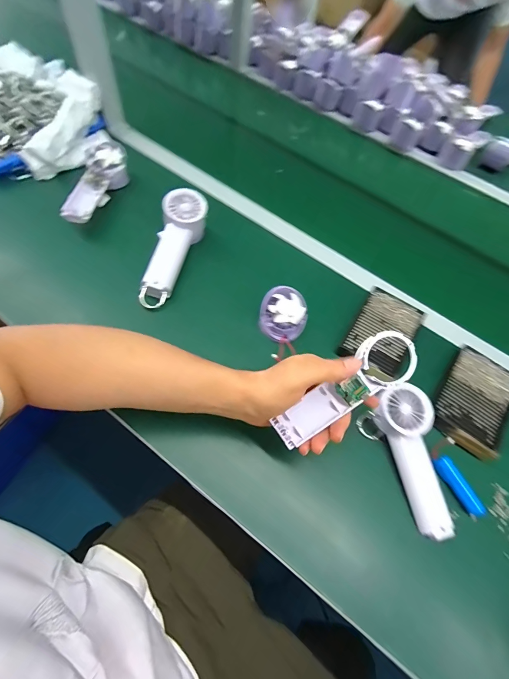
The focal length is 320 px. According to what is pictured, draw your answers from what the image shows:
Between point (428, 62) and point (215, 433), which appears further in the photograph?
point (428, 62)

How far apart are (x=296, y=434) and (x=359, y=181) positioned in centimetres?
104.2

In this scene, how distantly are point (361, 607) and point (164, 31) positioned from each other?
4.466ft

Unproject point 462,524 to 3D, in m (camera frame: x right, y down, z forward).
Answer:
(0.246, 0.219, 0.380)

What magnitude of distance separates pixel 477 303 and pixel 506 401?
0.804m

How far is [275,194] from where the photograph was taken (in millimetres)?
1179

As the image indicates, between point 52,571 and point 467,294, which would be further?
point 467,294

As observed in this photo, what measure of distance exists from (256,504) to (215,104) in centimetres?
115.5

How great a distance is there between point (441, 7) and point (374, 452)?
177.2 centimetres

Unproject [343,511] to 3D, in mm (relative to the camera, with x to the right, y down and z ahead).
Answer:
(111, 215, 401)

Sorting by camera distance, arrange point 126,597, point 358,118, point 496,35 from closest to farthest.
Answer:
point 126,597
point 358,118
point 496,35

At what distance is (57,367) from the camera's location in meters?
0.305

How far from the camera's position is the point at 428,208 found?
1.097 m

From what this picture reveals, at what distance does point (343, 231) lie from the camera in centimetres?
123.7

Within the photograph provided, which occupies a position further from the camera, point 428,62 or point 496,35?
point 428,62

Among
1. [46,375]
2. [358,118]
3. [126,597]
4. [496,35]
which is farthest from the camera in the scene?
[496,35]

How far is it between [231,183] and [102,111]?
571mm

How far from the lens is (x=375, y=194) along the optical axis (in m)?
1.122

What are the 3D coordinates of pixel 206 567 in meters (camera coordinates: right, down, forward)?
(-0.069, 0.328, 0.461)

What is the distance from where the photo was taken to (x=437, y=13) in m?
1.280

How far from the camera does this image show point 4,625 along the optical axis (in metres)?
0.238

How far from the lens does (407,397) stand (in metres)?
0.399

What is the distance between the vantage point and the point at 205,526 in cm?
53.6
